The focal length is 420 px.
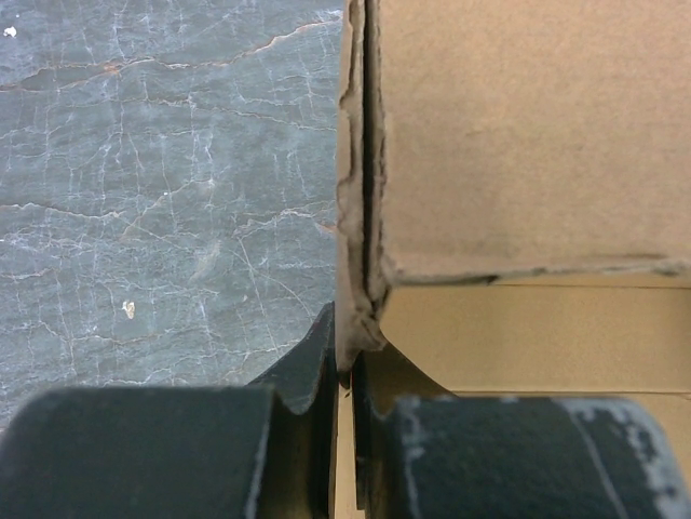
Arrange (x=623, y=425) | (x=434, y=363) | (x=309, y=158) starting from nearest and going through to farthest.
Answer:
1. (x=623, y=425)
2. (x=434, y=363)
3. (x=309, y=158)

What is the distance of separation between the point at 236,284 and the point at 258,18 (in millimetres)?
179

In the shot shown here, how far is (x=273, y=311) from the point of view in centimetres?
23.4

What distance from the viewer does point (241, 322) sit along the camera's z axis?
23.3 centimetres

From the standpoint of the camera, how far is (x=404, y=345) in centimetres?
22.9

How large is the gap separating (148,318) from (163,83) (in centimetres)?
14.9

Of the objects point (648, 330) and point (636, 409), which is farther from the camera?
point (648, 330)

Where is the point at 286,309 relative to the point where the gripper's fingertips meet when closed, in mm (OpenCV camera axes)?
(-34, 8, 86)

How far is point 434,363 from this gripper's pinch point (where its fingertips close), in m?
0.097

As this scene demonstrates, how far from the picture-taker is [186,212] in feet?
0.812

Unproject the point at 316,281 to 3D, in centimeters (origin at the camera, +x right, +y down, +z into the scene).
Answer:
(-2.0, 1.2, 23.9)

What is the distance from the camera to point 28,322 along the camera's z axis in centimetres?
23.2

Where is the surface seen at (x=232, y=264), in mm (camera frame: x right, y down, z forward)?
(-68, 2, 240)

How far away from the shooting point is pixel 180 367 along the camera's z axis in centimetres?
22.7

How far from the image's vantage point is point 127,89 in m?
0.266

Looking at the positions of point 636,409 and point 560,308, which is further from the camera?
point 560,308

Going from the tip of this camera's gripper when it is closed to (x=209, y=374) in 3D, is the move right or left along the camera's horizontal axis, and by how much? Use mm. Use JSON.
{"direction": "left", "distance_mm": 74}

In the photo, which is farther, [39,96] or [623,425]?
[39,96]

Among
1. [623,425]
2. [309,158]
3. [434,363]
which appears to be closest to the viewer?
[623,425]

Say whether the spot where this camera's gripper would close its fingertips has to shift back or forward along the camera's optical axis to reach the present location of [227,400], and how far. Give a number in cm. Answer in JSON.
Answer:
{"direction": "back", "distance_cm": 11.0}

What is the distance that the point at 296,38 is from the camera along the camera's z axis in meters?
0.276

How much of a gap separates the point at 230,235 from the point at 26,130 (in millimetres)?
148

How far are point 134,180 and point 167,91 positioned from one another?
6.2 cm

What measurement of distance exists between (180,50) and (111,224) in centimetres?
12.2

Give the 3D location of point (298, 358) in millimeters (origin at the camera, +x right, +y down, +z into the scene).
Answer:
(-12, 22, 96)

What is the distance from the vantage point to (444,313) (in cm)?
23.3

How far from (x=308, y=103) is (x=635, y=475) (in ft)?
0.870
